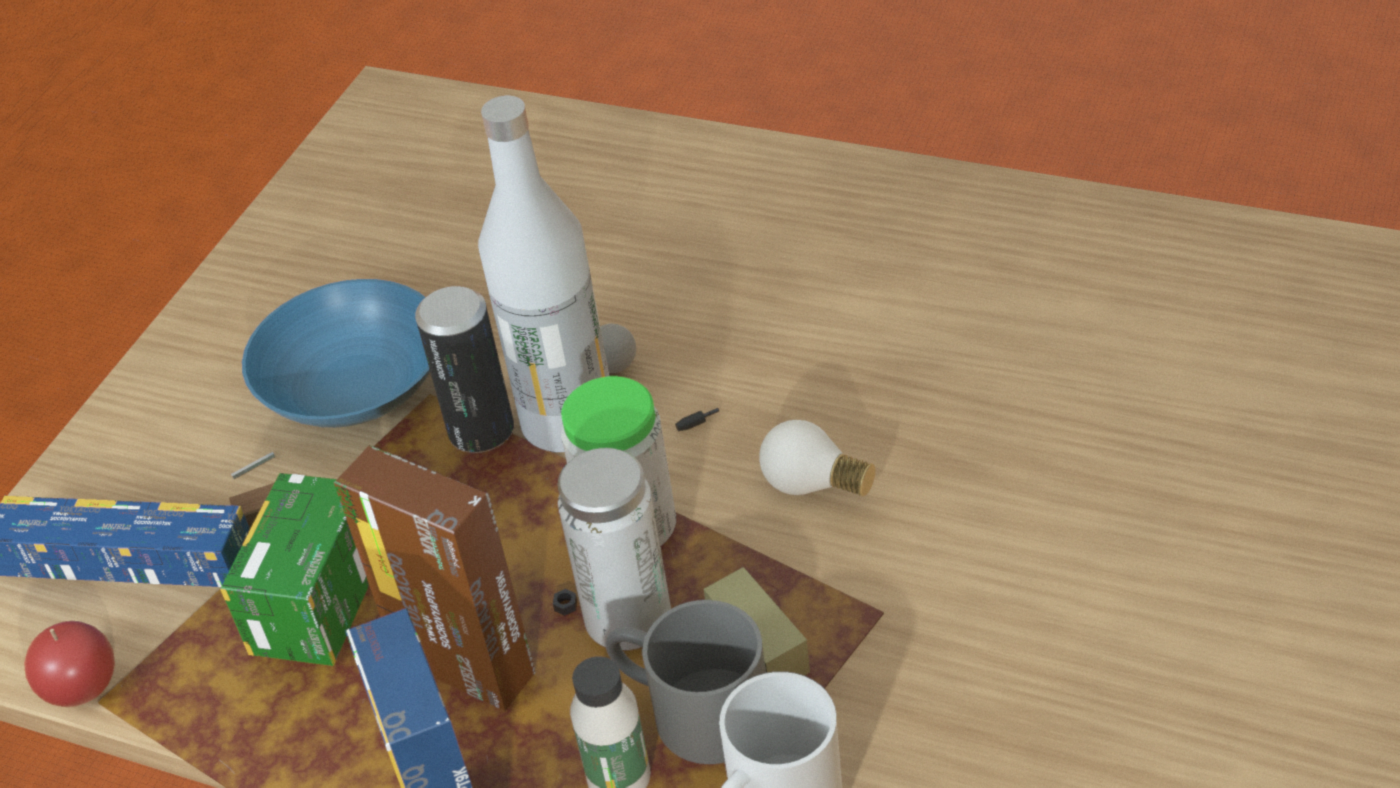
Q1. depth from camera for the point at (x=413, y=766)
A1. around 1.11 metres

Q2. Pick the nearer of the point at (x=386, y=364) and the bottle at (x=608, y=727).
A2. the bottle at (x=608, y=727)

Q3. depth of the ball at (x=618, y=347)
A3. around 1.52 metres

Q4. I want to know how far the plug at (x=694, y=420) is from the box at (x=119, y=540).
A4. around 0.44 metres

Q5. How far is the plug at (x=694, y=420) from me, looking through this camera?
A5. around 1.49 metres

